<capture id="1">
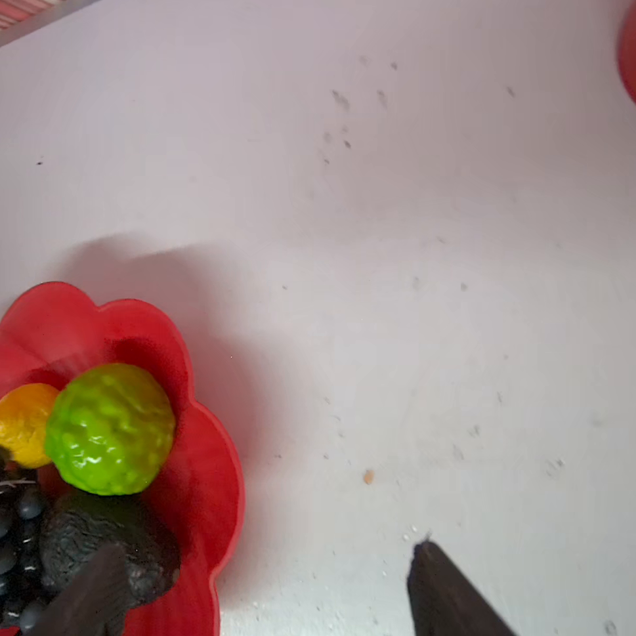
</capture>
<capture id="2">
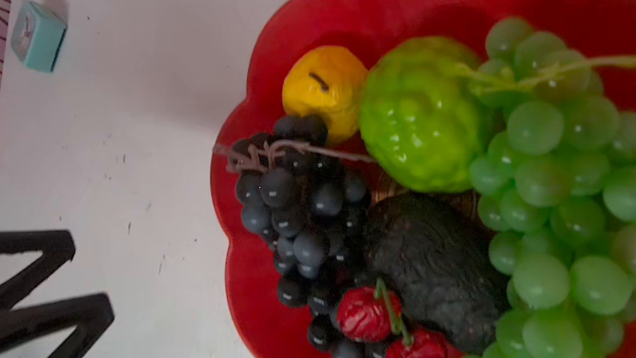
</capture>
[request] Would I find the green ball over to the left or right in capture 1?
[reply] left
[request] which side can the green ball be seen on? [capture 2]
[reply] right
